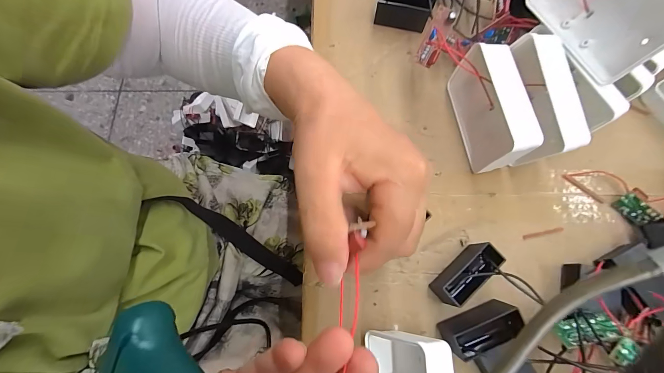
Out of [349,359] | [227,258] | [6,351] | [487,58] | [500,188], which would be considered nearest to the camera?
[349,359]

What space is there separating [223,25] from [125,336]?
0.196 m

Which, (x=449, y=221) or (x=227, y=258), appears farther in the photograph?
(x=227, y=258)

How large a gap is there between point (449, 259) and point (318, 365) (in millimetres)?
145

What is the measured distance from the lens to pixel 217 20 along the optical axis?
21.6 centimetres

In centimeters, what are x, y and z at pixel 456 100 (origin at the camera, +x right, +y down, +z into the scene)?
(11.2, -7.7, 27.4)

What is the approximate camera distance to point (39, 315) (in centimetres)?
18.4

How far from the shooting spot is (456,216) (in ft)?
0.809

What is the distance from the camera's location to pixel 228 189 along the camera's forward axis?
16.57 inches

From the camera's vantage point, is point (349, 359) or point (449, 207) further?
point (449, 207)

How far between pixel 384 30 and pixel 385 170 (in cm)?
21.7

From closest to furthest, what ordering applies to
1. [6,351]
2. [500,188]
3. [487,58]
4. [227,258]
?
[6,351] → [487,58] → [500,188] → [227,258]

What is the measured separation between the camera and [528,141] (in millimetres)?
209

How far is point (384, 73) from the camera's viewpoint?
290mm

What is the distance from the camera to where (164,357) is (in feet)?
0.453

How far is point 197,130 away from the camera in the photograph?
879 mm

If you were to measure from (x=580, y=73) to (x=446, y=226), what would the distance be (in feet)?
0.479

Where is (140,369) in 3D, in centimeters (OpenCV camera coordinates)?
(-8.7, 8.3, 13.8)

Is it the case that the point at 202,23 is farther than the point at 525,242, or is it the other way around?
the point at 525,242

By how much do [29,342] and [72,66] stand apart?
6.79 inches

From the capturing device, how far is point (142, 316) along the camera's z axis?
150 mm

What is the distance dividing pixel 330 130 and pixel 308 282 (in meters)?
0.131

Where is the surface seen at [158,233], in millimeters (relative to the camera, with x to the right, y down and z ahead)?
(-172, 47, 304)
